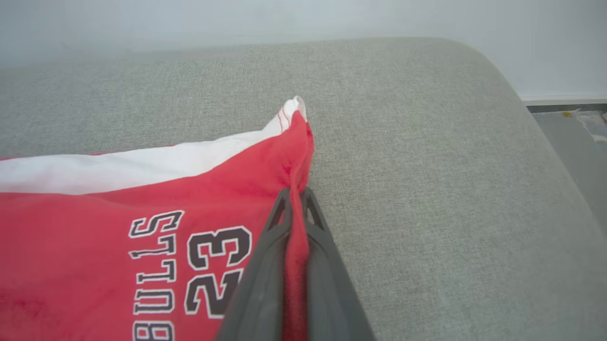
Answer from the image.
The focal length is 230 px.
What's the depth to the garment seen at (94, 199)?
159 mm
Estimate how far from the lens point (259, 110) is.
197 mm
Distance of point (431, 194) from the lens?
171 mm
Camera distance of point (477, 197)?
173 mm
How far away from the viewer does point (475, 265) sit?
154 mm
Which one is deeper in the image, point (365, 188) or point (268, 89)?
point (268, 89)
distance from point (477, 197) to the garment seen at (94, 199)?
278 mm
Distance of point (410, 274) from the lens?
150 mm
